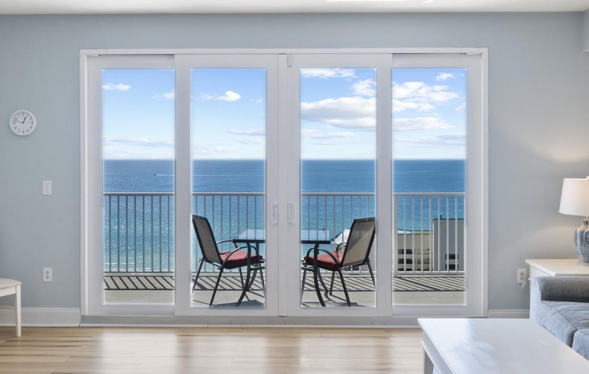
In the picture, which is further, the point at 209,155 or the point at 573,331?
the point at 209,155

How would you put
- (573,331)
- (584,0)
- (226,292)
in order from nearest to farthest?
(573,331)
(584,0)
(226,292)

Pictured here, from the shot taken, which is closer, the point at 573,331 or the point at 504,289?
the point at 573,331

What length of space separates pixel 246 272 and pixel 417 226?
1.98 m

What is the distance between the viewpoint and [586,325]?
336 cm

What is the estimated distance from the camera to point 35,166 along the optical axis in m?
5.25

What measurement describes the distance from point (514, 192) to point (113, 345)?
3.35 meters

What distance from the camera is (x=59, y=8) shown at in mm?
4973

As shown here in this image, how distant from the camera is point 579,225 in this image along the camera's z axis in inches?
196

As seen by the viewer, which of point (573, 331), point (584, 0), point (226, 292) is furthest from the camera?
point (226, 292)

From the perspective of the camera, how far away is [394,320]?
16.7 feet

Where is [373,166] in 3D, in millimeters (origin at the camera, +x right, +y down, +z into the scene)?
(663, -166, 5091)

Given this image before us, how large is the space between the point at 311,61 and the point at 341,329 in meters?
2.20

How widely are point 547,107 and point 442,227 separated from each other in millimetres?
1895

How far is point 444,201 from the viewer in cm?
636

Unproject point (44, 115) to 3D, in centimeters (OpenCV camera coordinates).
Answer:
(-204, -58, 524)

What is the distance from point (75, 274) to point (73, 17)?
82.9 inches

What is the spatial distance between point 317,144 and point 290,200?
0.51 m

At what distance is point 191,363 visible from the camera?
4.15 m

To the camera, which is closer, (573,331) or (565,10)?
(573,331)

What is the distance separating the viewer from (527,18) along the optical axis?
4.97m

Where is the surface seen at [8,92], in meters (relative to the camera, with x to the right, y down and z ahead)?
(-2.33, -0.77, 5.26)

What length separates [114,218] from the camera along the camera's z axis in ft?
20.7
